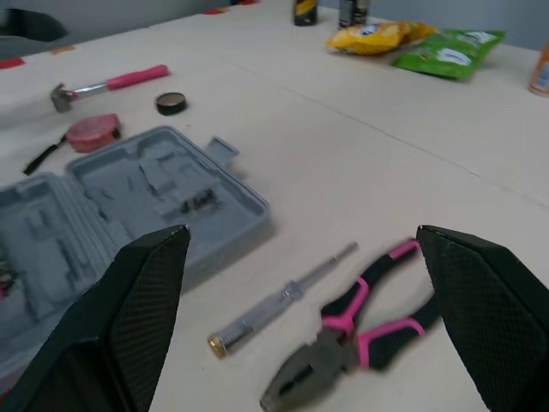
<question>I want to know how far point 455,310 is from the camera. Measure in m.</question>
<answer>0.081 m from the camera.</answer>
<question>Point 286,304 or point 96,336, farther from camera?</question>
<answer>That would be point 286,304.</answer>
<question>How far are point 401,233 and point 397,126 from each other? Measure in m.</question>
<answer>About 0.168 m apart.</answer>
